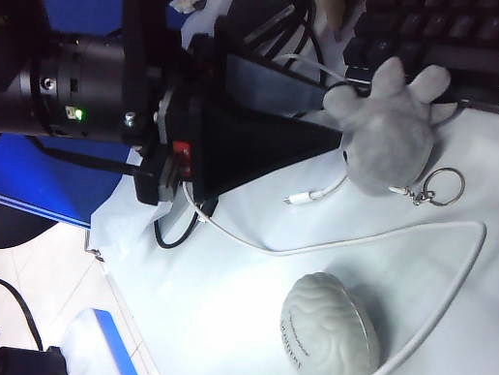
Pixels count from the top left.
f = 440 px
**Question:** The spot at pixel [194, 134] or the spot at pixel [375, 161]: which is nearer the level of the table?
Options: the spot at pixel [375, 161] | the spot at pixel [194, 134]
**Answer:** the spot at pixel [375, 161]

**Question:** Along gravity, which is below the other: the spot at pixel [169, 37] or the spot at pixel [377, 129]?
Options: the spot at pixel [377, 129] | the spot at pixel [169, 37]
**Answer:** the spot at pixel [377, 129]

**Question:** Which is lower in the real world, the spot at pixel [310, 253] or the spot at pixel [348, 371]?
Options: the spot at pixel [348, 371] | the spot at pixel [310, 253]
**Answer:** the spot at pixel [310, 253]

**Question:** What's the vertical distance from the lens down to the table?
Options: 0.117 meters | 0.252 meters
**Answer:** 0.252 meters

